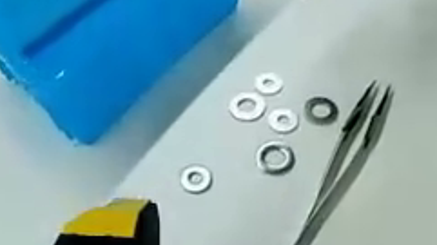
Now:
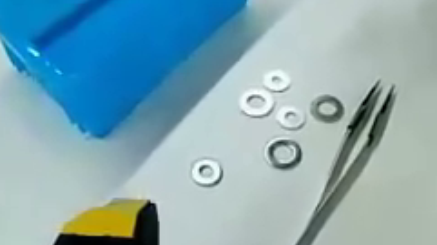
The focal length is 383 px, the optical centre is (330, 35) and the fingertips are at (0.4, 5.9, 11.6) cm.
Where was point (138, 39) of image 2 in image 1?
[123, 42]
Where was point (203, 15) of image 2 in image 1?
[193, 19]
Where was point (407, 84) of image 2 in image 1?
[403, 84]
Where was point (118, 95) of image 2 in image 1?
[107, 101]
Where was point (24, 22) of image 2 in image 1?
[13, 31]
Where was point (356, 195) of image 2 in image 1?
[351, 199]
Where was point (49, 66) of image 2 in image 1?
[37, 73]
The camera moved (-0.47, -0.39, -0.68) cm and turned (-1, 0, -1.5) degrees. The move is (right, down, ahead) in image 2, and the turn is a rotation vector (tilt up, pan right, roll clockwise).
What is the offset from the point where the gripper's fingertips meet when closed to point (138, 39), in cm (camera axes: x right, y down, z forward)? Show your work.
Match in image 1: (123, 42)
Lens distortion: too large to triangulate
Depth by eye ≈ 17.6 cm
Right of the camera ≈ -9.7 cm
Down from the camera ≈ 0.2 cm
Offset = (right, down, depth) − fingertips = (-9.7, 0.2, 17.6) − (0.4, 5.9, 11.6) = (-10.1, -5.7, 6.0) cm
If I closed now, would that point be between the fingertips? no
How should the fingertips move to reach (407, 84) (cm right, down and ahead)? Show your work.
Match in image 1: (403, 84)
Lens distortion: small
Without the rotation = (403, 84) rotated by (1, 0, 1.5) degrees = (402, 79)
Disparity in x = 402 − 407 = -5 px, too small to triangulate
Depth by eye ≈ 24.4 cm
Right of the camera = (x − centre x) × depth ÷ focal length = (407 − 330) × 24.4 ÷ 383 = 4.9 cm
Down from the camera = (y − centre y) × depth ÷ focal length = (84 − 35) × 24.4 ÷ 383 = 3.1 cm
Offset = (right, down, depth) − fingertips = (4.9, 3.1, 24.4) − (0.4, 5.9, 11.6) = (4.5, -2.8, 12.8) cm
If I closed now, would that point be between the fingertips? no
